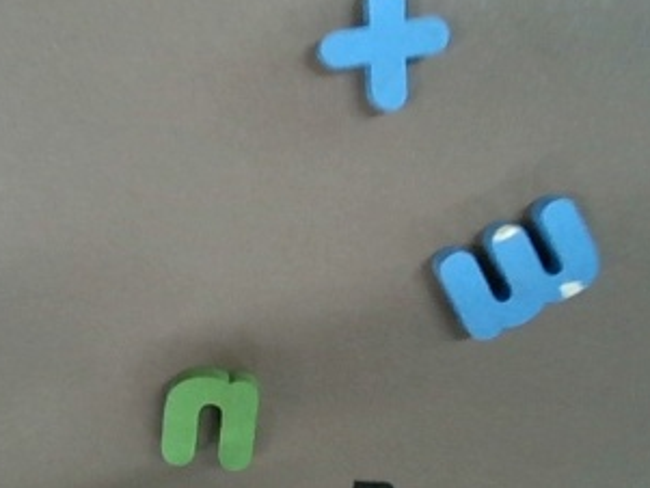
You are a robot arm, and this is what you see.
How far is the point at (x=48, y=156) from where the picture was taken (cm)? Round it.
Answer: 20 centimeters
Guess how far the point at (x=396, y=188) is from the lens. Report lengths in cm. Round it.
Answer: 21 centimeters
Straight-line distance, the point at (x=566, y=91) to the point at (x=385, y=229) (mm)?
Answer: 54 millimeters
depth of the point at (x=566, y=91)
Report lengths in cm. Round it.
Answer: 21 centimeters
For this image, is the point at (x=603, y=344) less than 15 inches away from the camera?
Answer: Yes
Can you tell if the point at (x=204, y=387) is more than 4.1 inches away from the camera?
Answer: Yes
